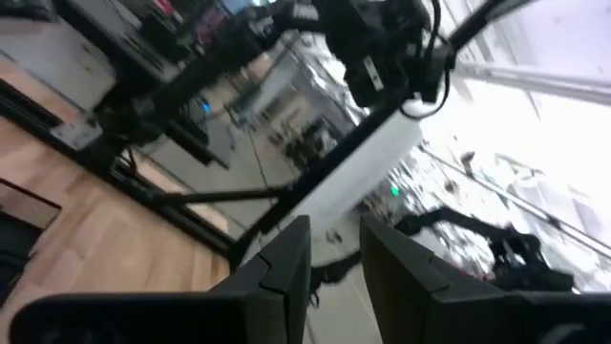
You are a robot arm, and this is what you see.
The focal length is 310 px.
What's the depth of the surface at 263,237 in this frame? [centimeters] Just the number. 74.4
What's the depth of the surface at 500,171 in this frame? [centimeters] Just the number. 411.2
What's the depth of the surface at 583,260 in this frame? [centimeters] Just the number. 352.8
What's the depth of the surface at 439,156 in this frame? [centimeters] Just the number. 439.7
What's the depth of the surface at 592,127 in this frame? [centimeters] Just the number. 259.4
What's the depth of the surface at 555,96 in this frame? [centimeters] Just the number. 259.5
